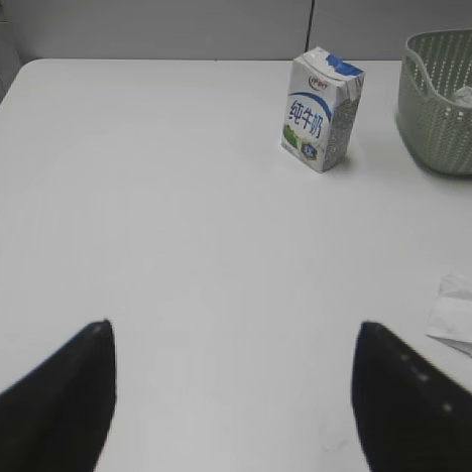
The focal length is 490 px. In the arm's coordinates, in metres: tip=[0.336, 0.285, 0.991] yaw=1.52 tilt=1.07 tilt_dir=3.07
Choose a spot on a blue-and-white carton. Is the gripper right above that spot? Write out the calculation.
Blue-and-white carton: at (326, 85)
Where the gripper would land: below the image
Gap right in the image: about 0.094 m
Gap up in the image: about 0.348 m
Image right, in the arm's axes = (cos(yaw), sin(yaw)) = (cos(1.52), sin(1.52)) = (0.051, 0.999)
Image up, in the arm's axes = (-sin(yaw), cos(yaw)) = (-0.999, 0.051)
Move = gap right * image right + gap up * image up = 0.094 * (0.051, 0.999) + 0.348 * (-0.999, 0.051) = (-0.343, 0.112) m
New position = tip + move = (0.336, 0.285) + (-0.343, 0.112) = (-0.007, 0.397) m
Length of the move = sqrt((-0.343)^2 + 0.112^2) = 0.361 m
Lined up (within 0.02 m)? 0.361 >= 0.02, so no
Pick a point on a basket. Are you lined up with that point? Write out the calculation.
Basket: at (451, 138)
Where the gripper would land: below the image
Gap right in the image: about 0.218 m
Gap up in the image: about 0.321 m
Image right, in the arm's axes = (cos(yaw), sin(yaw)) = (cos(1.52), sin(1.52)) = (0.051, 0.999)
Image up, in the arm's axes = (-sin(yaw), cos(yaw)) = (-0.999, 0.051)
Move = gap right * image right + gap up * image up = 0.218 * (0.051, 0.999) + 0.321 * (-0.999, 0.051) = (-0.310, 0.234) m
New position = tip + move = (0.336, 0.285) + (-0.310, 0.234) = (0.026, 0.519) m
Length of the move = sqrt((-0.310)^2 + 0.234^2) = 0.388 m
Lined up (within 0.02 m)? 0.388 >= 0.02, so no
